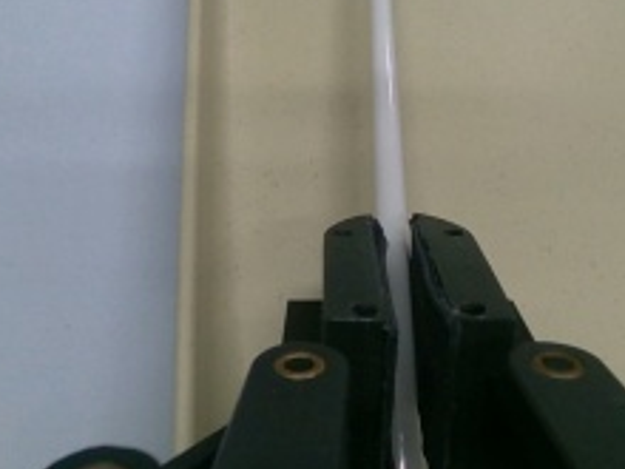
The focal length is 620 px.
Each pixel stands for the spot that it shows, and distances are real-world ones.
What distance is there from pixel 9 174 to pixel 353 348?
0.087 m

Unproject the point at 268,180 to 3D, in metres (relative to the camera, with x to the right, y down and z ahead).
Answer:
(-0.009, -0.011, 0.128)

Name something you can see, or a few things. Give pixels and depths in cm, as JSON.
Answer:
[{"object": "thin white chopstick", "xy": [384, 106], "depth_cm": 14.1}]

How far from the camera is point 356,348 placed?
0.076 meters

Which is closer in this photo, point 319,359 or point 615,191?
point 319,359

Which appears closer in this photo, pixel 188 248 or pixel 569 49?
pixel 188 248

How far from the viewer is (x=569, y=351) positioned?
72 millimetres

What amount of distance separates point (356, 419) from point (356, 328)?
1.2cm

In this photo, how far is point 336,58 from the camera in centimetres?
14.9

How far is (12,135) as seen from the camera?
131 mm

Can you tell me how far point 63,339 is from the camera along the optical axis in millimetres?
109

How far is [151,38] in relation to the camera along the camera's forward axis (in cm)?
14.9

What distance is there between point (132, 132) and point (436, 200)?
0.218 feet

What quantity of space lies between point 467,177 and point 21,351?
94 mm

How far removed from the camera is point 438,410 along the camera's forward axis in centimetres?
7.9

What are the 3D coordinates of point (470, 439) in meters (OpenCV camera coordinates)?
(0.020, 0.026, 0.077)

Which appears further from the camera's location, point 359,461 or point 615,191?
point 615,191

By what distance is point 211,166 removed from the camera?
0.411 ft
